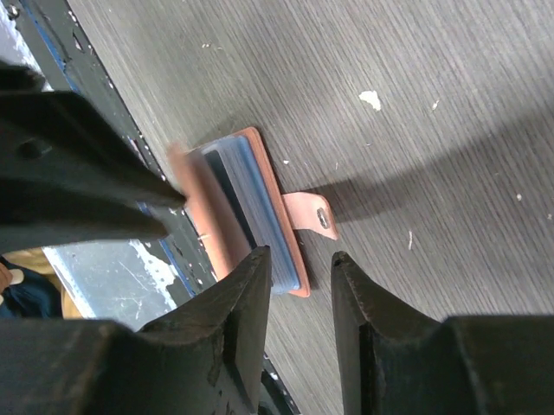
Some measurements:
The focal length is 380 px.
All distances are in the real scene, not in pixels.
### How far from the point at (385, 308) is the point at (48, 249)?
75.0 cm

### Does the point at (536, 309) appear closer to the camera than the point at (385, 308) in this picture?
Nope

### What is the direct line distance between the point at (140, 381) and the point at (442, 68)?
13.3 cm

